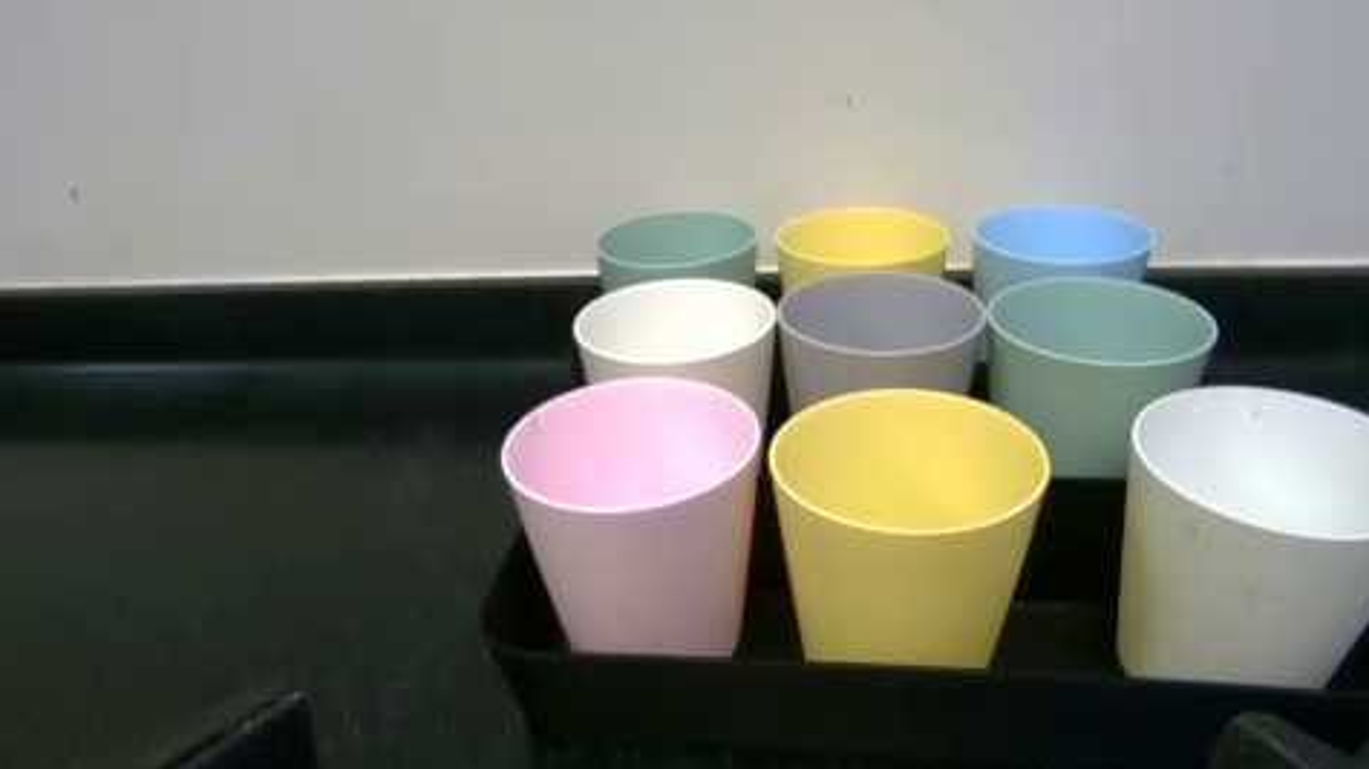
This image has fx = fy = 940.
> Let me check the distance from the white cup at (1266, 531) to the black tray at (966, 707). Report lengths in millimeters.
Approximately 90 millimeters
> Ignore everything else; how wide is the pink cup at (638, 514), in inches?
Approximately 2.6 inches
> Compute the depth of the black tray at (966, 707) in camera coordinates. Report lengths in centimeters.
Approximately 26.3 centimeters
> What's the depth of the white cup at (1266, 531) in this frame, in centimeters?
Approximately 23.4 centimeters
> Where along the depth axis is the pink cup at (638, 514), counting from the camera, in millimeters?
Approximately 249 millimeters
